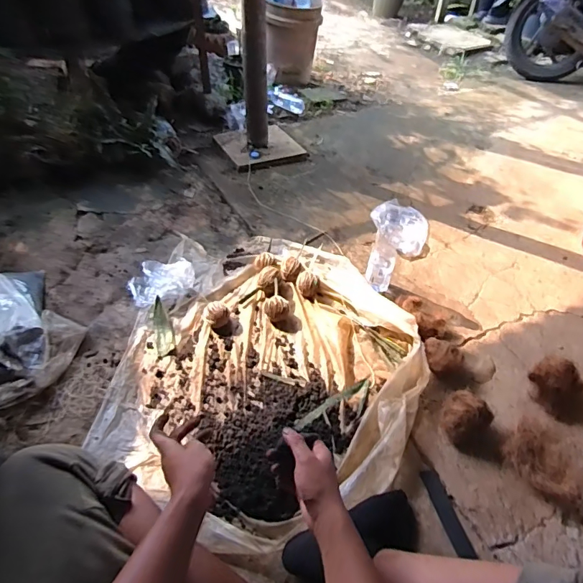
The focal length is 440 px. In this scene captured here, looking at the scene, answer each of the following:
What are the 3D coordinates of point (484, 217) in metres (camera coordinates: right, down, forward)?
(0.656, -0.250, 1.507)

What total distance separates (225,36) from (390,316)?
1938 mm

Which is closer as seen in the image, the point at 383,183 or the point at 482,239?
the point at 482,239

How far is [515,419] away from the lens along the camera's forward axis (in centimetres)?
92.9

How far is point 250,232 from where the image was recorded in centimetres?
140.3

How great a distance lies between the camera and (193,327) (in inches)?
43.34

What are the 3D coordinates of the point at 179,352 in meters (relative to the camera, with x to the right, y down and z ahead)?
(-0.264, 0.143, 1.042)

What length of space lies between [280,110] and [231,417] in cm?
163.2

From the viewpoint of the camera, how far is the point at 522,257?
1.345m

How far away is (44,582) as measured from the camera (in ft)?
1.607

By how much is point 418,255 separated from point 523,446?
2.089 feet

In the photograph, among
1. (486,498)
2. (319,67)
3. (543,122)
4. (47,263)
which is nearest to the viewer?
(486,498)

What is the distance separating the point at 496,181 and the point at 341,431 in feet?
4.117

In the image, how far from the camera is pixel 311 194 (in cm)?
155.8

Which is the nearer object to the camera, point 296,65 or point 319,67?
point 296,65

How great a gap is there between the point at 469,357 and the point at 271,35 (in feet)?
6.162

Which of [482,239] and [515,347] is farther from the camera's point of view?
[482,239]

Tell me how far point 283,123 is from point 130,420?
5.037ft

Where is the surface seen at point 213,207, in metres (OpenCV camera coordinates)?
(-0.264, -0.286, 1.502)

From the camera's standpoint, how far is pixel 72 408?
92.7 cm

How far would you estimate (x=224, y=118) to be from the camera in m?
1.978

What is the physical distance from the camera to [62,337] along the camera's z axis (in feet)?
3.370

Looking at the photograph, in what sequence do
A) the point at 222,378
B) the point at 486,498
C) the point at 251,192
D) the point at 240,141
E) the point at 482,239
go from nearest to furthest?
the point at 486,498
the point at 222,378
the point at 482,239
the point at 251,192
the point at 240,141
